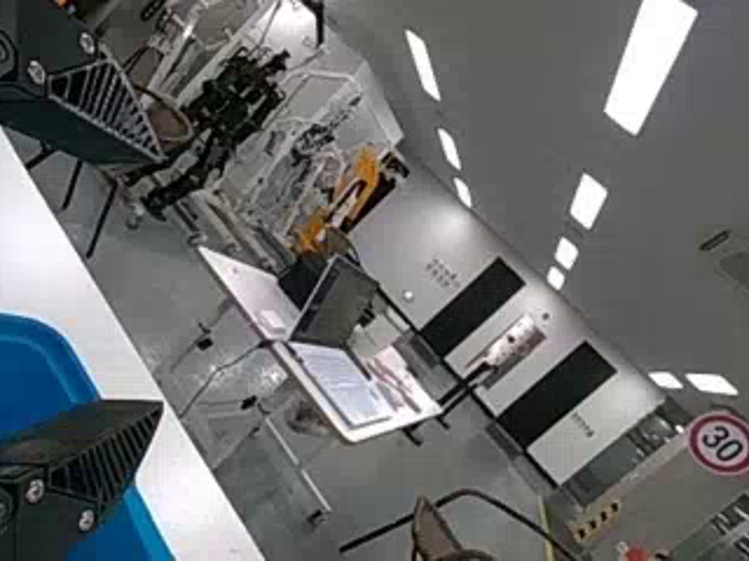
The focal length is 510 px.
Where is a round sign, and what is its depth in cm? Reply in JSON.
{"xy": [724, 442], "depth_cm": 382.4}
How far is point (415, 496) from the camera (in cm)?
335.3
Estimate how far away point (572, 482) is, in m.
8.003
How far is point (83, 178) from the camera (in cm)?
294.1
